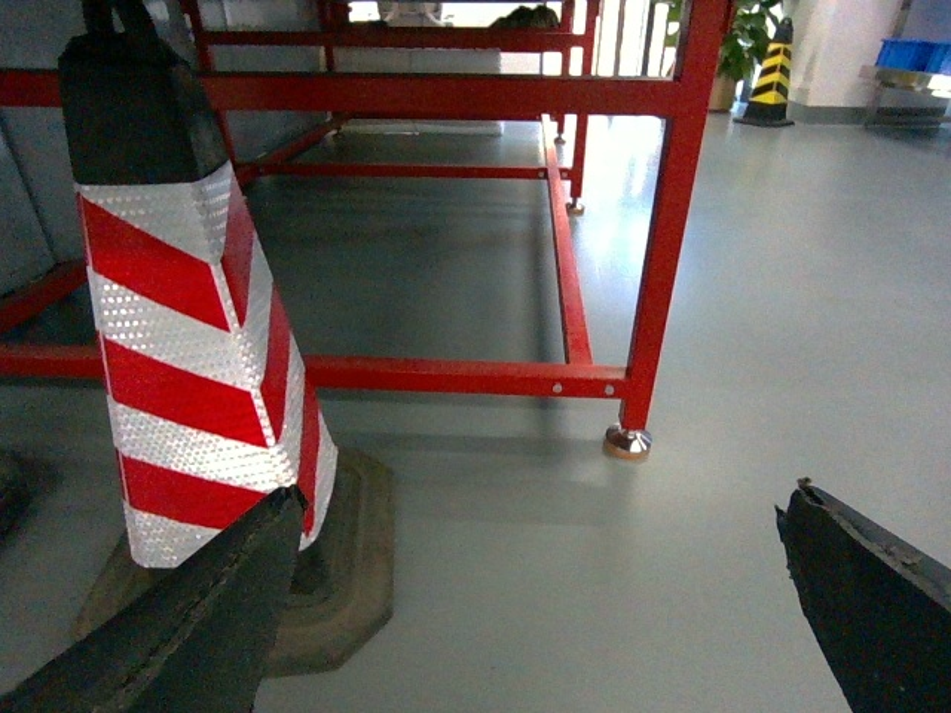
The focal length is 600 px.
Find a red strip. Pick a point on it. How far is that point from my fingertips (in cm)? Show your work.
Where the fingertips would meet: at (539, 504), depth ≈ 10.1 cm
Red strip: at (127, 256), depth ≈ 53.0 cm
Ahead = object depth - fingertip depth = 53.0 - 10.1 = 42.9 cm
Right of the fingertips ≈ -33.0 cm
Down from the fingertips ≈ -12.5 cm
Total distance = sqrt(ahead^2 + right^2 + down^2) = sqrt(42.9^2 + (-33.0)^2 + (-12.5)^2) = 55.5 cm
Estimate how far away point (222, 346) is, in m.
0.575
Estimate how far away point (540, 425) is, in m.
1.071
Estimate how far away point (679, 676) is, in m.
0.671
